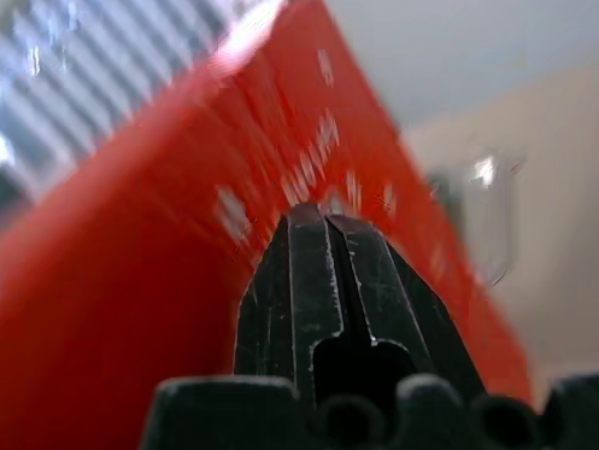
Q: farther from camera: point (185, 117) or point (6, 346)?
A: point (185, 117)
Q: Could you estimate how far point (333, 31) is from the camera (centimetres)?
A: 16.1
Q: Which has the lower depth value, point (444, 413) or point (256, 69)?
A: point (444, 413)
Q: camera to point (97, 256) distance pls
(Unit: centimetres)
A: 9.8
